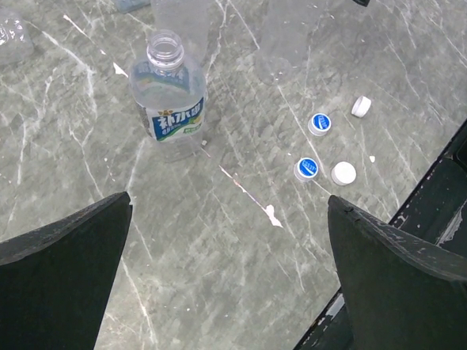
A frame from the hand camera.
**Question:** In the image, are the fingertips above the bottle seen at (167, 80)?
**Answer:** No

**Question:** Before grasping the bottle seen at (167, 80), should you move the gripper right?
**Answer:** No

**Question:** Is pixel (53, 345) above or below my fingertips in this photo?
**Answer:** Below

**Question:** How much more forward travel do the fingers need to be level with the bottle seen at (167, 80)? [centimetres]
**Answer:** 16.5

